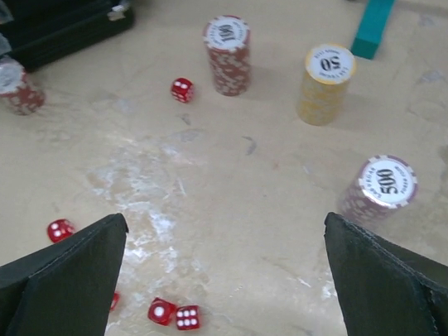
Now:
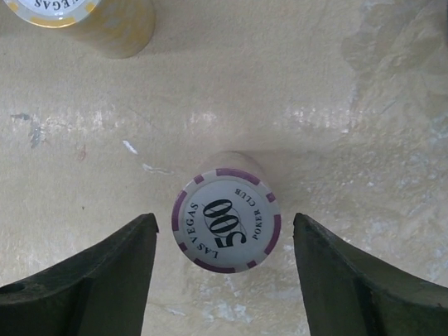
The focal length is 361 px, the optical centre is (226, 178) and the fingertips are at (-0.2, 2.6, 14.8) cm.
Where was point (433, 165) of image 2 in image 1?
out of view
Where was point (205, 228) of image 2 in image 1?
[376, 181]
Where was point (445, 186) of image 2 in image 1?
out of view
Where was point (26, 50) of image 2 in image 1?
[264, 109]
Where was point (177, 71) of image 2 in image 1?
[343, 139]
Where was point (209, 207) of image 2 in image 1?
[380, 171]
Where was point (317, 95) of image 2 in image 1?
[421, 170]
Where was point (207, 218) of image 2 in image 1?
[378, 176]
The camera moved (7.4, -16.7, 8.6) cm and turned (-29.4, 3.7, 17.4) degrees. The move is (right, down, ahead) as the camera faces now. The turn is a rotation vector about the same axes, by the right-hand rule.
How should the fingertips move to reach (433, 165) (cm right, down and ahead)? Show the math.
Same point in image 1: out of view, so can't triangulate
Depth by eye ≈ 19.1 cm
Right of the camera = (x − centre x) × depth / focal length = (433 − 226) × 19.1 / 361 = 11.0 cm
Down from the camera = (y − centre y) × depth / focal length = (165 − 178) × 19.1 / 361 = -0.7 cm
From the fingertips = (right, down, depth) − fingertips = (11.0, -0.7, 19.1) − (-0.2, 2.6, 14.8) = (11.2, -3.3, 4.3) cm
Between the fingers? no
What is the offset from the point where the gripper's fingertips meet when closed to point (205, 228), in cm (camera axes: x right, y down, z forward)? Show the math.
Same point in image 1: (376, 181)
Lens distortion: small
Without the rotation = (376, 181) rotated by (29.4, -3.7, -17.4) degrees = (335, -68)
Shift in y = -68 − 228 = -296 px
Pixels from centre = -68 − 178 = -246 px
Depth = (focal length × move down − pixels from centre × move ahead) / shift = (361 × (-16.7) − (-246) × 8.6) / (-296) = (-6028.7 − (-2115.6)) / (-296) = -3913.1 / (-296) = 13.2 cm
Right of the camera = (x − centre x) × depth / focal length = (205 − 226) × 13.2 / 361 = -0.8 cm
Down from the camera = (y − centre y) × depth / focal length = (228 − 178) × 13.2 / 361 = 1.8 cm
From the fingertips = (right, down, depth) − fingertips = (-0.8, 1.8, 13.2) − (-0.2, 2.6, 14.8) = (-0.6, -0.8, -1.6) cm
Between the fingers? maybe
